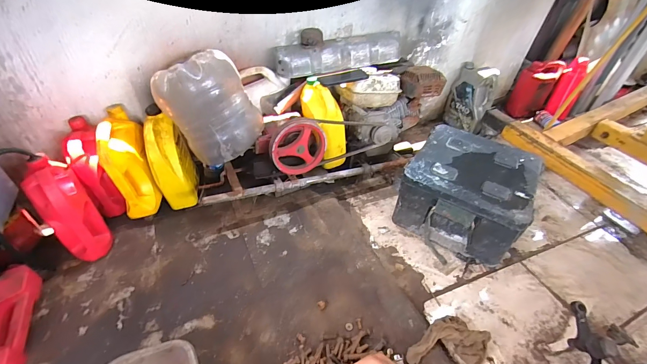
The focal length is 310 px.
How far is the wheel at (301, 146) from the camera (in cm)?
104.2
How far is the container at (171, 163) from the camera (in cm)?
108.8
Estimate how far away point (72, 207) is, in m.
0.849
